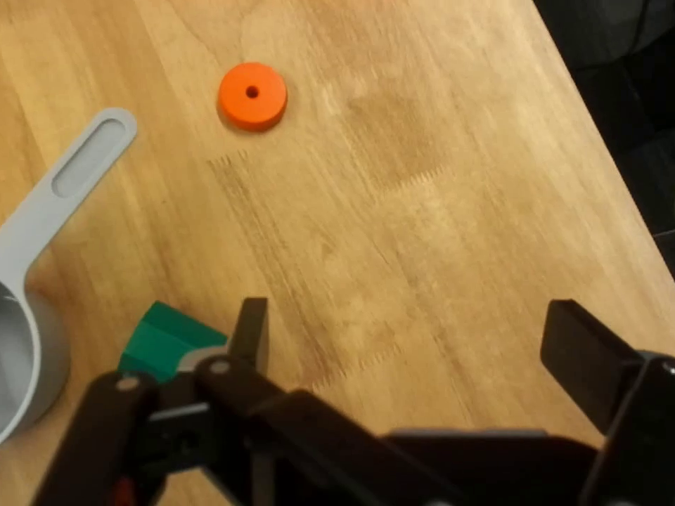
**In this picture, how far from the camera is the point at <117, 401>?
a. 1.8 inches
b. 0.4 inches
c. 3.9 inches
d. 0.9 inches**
c

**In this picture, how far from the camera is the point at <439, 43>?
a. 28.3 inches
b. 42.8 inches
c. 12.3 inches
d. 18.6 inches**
c

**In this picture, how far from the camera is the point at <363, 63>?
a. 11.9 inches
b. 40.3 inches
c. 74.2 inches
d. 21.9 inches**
a

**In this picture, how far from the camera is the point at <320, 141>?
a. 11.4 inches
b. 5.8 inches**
a

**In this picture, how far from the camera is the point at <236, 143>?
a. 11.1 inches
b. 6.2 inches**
a

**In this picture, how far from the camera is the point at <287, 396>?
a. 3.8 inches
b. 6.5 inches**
a

